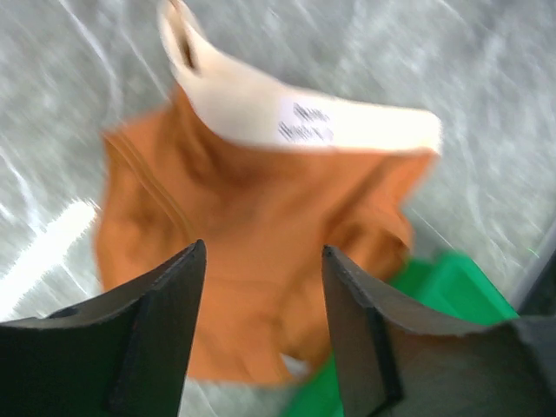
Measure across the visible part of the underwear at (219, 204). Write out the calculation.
Physical span ≈ 22.3 cm
Edge pixels: (108, 156), (388, 278)
Apparent span = √((388 − 108)² + (278 − 156)²) = 305 px
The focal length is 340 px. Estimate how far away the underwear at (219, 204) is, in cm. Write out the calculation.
Depth = focal length × physical span / apparent span = 340 × 22.3 / 305 = 24.9 cm
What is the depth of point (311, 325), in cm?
25.9
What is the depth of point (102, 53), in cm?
20.5
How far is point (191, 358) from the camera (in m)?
0.23
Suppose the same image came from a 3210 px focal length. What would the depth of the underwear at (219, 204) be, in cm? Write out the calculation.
Depth = focal length × physical span / apparent span = 3210 × 22.3 / 305 = 234.7 cm
